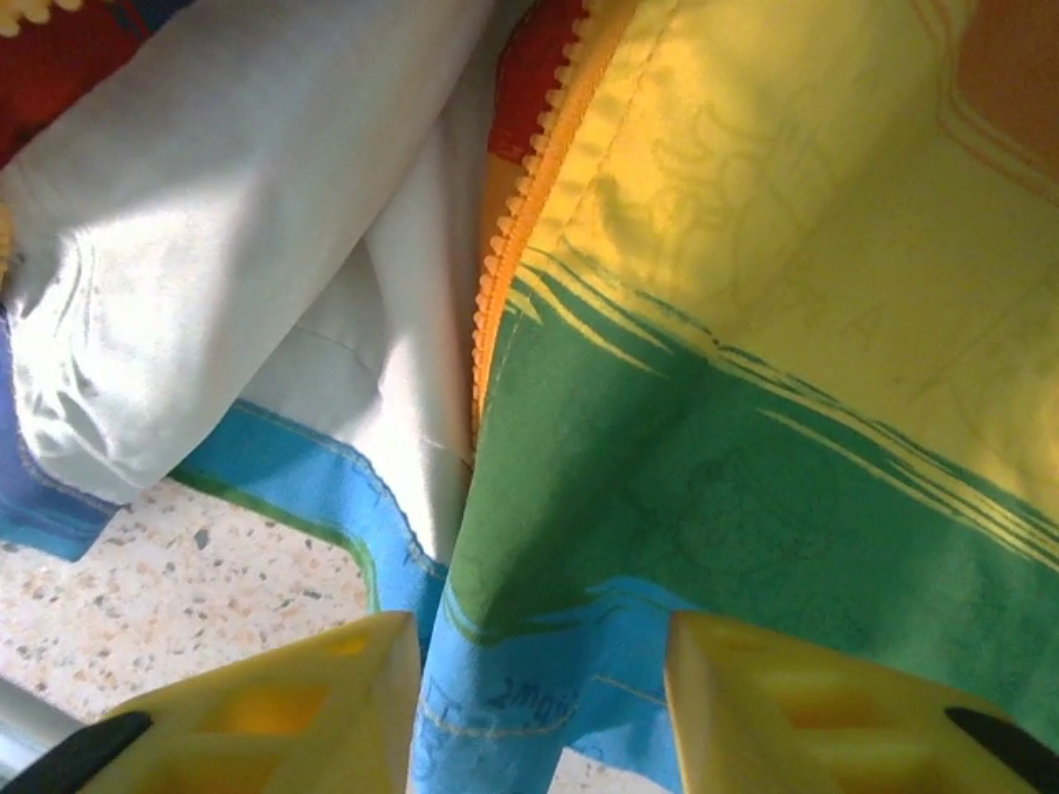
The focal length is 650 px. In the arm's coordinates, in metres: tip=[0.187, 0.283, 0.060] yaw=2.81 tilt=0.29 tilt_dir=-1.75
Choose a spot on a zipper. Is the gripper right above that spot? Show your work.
Zipper: pixel (601, 28)
Going straight down, the gripper lands at: (545, 592)
Gap right in the image ≈ 0.009 m
Gap up in the image ≈ 0.088 m
Image right, in the arm's axes = (cos(yaw), sin(yaw)) = (cos(2.81), sin(2.81)) = (-0.946, 0.326)
Image up, in the arm's axes = (-sin(yaw), cos(yaw)) = (-0.326, -0.946)
Move = gap right * image right + gap up * image up = 0.009 * (-0.946, 0.326) + 0.088 * (-0.326, -0.946) = (-0.037, -0.080) m
Goal = tip + move = (0.187, 0.283) + (-0.037, -0.080) = (0.150, 0.203) m
Distance to move = sqrt((-0.037)^2 + (-0.080)^2) = 0.088 m
Lined up (within 0.02 m)? 0.088 >= 0.02, so no
